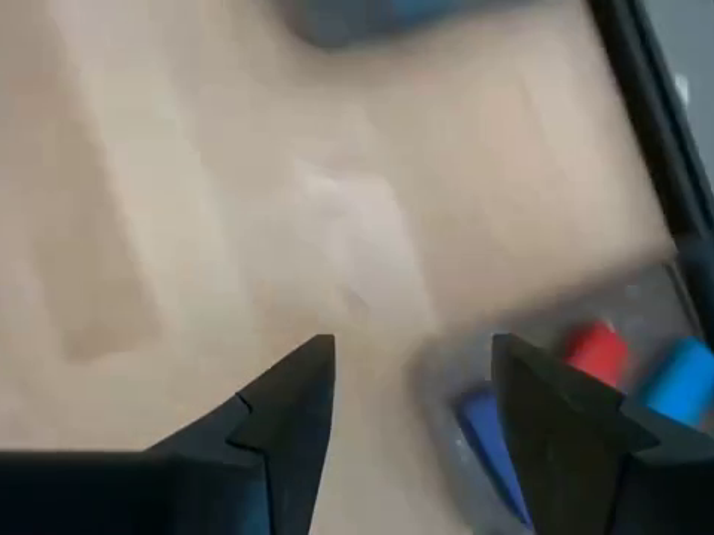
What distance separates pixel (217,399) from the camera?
248 millimetres.
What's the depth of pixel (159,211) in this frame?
250 millimetres.
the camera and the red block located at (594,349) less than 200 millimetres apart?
No.
